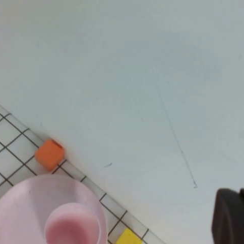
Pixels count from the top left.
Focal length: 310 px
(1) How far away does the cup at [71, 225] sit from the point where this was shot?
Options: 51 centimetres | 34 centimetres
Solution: 51 centimetres
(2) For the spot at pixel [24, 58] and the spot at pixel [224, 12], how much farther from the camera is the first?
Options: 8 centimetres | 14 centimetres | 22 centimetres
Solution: 22 centimetres
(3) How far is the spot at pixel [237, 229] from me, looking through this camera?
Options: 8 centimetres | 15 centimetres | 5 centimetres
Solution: 8 centimetres
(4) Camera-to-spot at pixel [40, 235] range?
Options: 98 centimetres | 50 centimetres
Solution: 50 centimetres
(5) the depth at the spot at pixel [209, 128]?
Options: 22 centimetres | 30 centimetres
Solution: 30 centimetres
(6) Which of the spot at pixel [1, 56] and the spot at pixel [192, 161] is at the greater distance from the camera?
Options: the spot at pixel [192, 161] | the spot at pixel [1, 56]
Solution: the spot at pixel [1, 56]
